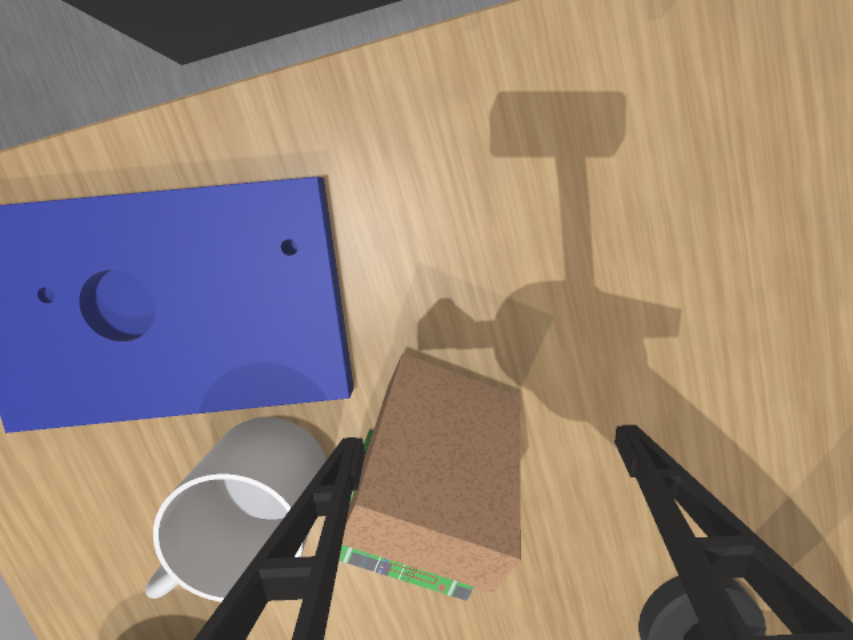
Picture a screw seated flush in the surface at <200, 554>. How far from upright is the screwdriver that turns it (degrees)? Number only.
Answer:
89
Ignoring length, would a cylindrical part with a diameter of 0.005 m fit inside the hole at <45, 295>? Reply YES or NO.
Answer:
YES
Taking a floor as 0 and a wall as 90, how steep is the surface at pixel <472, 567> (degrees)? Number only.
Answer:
22
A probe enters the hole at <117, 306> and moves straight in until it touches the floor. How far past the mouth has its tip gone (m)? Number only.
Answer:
0.015
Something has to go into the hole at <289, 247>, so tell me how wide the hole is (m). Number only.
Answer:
0.010
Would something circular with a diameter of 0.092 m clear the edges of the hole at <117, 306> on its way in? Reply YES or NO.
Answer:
NO
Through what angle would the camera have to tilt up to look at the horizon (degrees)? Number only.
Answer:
77
